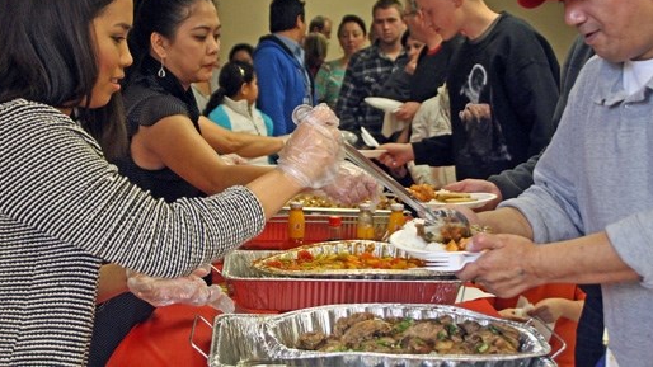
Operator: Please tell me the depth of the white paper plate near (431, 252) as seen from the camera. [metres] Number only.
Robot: 2.332
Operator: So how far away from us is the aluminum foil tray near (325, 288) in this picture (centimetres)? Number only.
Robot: 272.2
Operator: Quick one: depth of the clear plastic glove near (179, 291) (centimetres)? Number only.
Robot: 238.8
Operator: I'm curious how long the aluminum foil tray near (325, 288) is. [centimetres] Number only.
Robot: 48.7
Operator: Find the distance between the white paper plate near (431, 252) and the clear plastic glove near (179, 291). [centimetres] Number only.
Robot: 46.8
